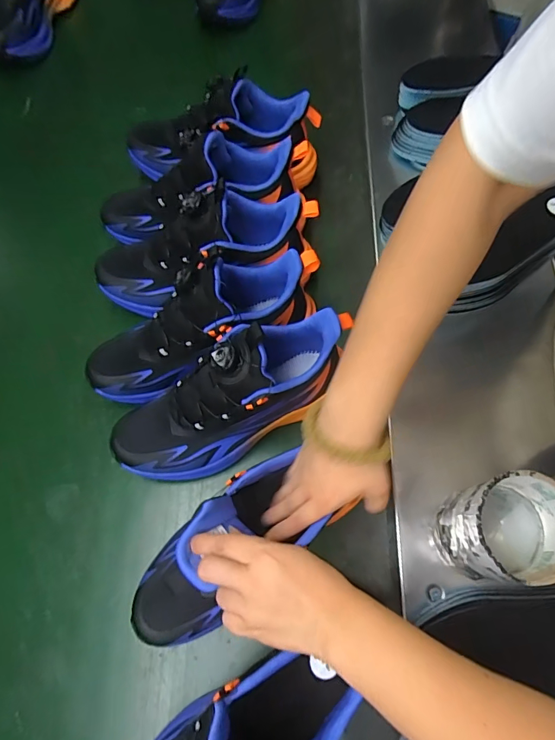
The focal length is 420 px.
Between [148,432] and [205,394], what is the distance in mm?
73

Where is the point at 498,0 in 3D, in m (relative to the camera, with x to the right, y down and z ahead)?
(0.550, -0.889, 1.005)

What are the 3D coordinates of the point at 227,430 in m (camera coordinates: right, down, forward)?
(-0.045, 0.065, 0.425)

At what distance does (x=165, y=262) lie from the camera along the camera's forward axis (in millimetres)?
509

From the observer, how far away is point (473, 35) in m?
1.132

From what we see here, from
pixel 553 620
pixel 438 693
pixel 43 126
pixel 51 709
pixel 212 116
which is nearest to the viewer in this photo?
pixel 438 693

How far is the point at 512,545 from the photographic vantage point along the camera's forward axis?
0.329m

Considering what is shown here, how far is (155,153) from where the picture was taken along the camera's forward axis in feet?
2.042

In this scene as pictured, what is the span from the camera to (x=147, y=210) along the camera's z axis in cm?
55.9

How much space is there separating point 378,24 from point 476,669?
1392mm

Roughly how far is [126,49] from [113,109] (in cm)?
11.8

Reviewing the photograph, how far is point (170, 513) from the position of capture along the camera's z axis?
0.458 metres

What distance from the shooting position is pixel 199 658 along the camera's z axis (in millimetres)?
396

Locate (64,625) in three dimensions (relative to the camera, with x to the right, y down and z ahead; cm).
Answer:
(-20.0, 25.2, 42.5)

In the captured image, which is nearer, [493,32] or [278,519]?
[278,519]

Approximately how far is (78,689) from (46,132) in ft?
3.200

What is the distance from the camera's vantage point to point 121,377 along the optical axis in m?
0.475

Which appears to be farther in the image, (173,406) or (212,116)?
(212,116)

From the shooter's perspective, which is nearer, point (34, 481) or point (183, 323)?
point (183, 323)

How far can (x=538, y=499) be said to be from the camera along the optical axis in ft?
1.072

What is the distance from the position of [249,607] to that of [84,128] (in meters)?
1.074

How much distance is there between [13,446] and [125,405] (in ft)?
0.462

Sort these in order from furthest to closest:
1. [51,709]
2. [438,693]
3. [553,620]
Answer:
1. [51,709]
2. [553,620]
3. [438,693]
